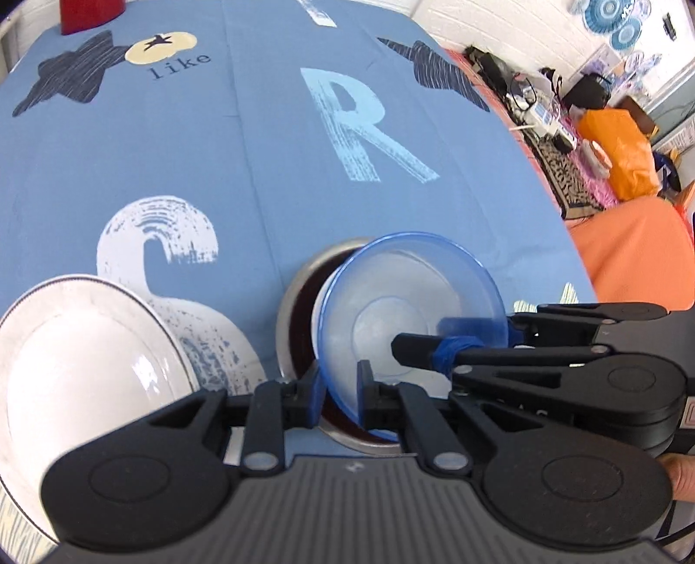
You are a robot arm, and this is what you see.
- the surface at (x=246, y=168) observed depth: 0.269 m
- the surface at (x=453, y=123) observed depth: 0.423 m
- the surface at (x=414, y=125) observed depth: 0.382 m
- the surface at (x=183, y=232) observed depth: 0.228 m
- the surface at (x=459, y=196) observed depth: 0.358 m
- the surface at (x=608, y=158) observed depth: 0.846 m
